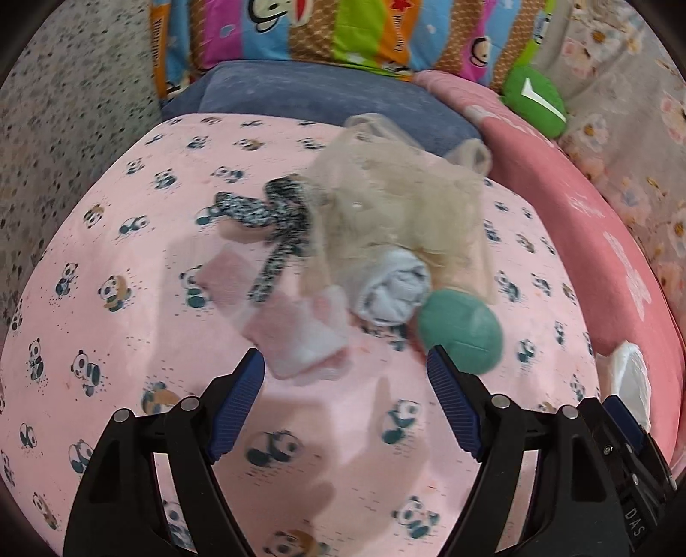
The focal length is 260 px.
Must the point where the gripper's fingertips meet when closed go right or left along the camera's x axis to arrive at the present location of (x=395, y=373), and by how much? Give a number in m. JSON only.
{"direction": "right", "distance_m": 0.035}

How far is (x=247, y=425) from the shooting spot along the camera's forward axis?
0.423 ft

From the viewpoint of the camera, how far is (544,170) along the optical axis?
43.9 cm

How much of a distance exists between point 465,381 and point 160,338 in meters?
0.175

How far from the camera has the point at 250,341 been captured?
15.7 centimetres

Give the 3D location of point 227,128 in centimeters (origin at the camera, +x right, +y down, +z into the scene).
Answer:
(-16.1, -20.7, 29.8)

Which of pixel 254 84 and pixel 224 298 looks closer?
pixel 224 298

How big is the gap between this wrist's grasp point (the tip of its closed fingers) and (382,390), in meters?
0.053

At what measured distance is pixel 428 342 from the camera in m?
0.163

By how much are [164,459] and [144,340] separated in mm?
79

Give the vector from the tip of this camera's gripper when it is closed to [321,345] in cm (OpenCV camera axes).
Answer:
(-1.2, 0.1, 0.7)

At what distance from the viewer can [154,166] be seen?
23.1 cm

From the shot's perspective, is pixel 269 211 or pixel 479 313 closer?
pixel 479 313

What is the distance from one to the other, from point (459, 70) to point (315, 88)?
0.707 m

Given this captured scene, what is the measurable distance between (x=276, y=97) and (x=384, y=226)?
41.5 cm

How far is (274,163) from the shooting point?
0.264 m

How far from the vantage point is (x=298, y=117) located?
0.415 metres

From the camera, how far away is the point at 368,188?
0.152 m

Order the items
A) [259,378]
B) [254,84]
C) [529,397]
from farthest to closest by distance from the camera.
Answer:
[254,84] → [529,397] → [259,378]

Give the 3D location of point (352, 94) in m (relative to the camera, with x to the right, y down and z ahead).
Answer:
(0.019, -0.421, 0.497)

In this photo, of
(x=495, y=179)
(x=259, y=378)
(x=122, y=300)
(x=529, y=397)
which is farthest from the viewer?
(x=495, y=179)

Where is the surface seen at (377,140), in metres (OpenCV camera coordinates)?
(0.021, -0.086, 0.149)

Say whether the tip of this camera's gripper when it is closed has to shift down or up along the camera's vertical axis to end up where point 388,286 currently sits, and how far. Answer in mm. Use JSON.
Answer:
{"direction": "up", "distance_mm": 29}

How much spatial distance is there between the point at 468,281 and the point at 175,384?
0.821 feet

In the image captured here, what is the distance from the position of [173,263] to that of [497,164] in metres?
0.718

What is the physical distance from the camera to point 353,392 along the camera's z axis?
154 millimetres

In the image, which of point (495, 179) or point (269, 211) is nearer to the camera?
point (269, 211)
